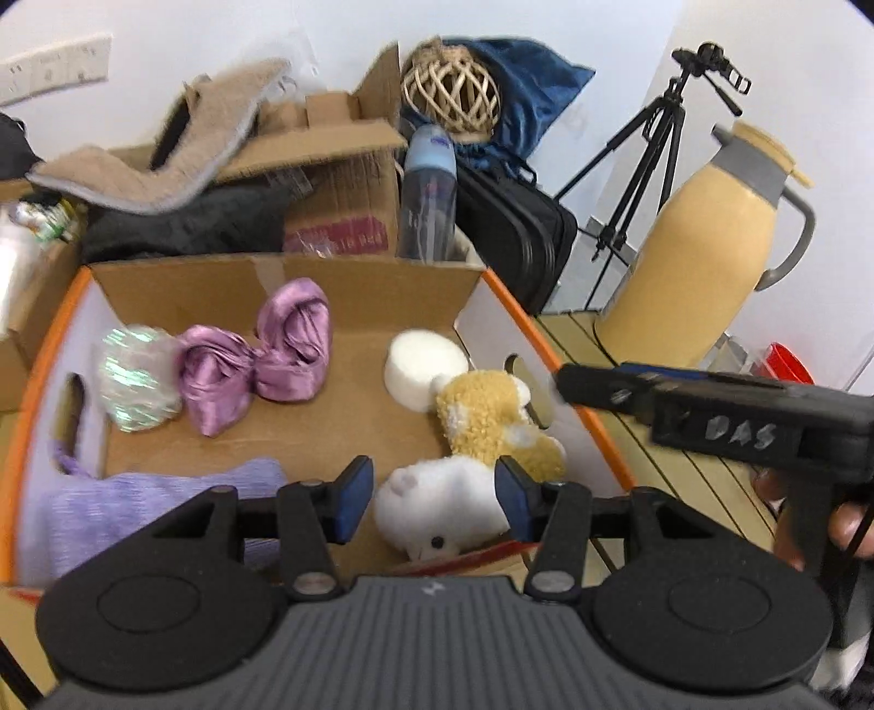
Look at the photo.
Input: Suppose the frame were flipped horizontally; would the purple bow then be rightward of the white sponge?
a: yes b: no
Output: a
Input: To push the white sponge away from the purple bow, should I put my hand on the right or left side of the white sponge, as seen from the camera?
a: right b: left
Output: b
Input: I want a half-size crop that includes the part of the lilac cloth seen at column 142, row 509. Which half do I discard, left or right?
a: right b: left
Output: a
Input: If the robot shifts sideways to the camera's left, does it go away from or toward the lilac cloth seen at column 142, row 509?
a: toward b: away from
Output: a
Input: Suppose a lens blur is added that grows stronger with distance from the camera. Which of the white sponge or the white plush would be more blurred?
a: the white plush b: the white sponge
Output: b
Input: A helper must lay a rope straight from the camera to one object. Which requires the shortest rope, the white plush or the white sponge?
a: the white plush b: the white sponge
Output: a
